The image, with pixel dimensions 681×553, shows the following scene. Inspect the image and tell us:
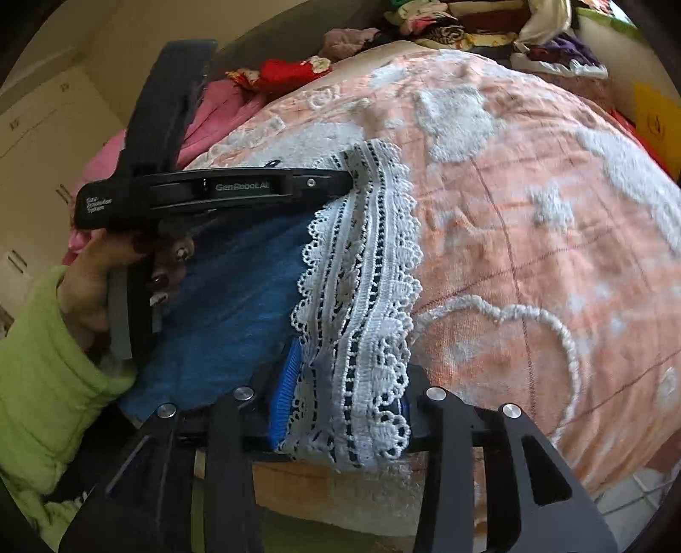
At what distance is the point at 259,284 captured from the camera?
0.514 ft

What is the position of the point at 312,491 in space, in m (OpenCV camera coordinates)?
(-0.013, 0.110, 0.102)

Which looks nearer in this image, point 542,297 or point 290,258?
point 542,297

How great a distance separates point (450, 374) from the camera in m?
0.093

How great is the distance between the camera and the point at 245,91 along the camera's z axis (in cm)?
97.9

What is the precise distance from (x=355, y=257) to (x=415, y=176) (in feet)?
0.294

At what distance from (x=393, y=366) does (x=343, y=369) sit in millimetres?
17

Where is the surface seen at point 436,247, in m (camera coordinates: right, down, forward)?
(0.050, -0.016, 0.126)

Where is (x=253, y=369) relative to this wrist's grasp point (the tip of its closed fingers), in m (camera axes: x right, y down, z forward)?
(-0.047, 0.012, 0.001)

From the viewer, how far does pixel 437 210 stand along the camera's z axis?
14.0 centimetres

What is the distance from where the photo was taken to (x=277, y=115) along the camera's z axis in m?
0.548

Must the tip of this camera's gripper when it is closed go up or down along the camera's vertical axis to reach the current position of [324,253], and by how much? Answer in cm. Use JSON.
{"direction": "up", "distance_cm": 5.1}

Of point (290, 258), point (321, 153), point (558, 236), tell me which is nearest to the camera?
point (558, 236)

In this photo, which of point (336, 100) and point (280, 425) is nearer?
point (280, 425)

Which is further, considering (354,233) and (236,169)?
(354,233)

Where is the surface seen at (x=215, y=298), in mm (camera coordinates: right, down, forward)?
(-88, 13, 173)

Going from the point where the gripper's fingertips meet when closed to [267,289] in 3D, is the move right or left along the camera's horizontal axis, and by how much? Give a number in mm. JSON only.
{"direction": "left", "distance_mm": 43}

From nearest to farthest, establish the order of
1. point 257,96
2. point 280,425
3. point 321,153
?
1. point 280,425
2. point 321,153
3. point 257,96

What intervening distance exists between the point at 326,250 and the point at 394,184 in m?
0.055

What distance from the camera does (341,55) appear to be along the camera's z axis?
44.80 inches

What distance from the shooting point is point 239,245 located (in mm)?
182

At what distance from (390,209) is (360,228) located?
18 mm

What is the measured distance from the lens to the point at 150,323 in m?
0.142

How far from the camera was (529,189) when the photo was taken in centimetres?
11.7

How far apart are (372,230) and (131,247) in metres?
0.128

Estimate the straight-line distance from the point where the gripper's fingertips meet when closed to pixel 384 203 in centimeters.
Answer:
8.1

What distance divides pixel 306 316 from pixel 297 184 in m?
0.075
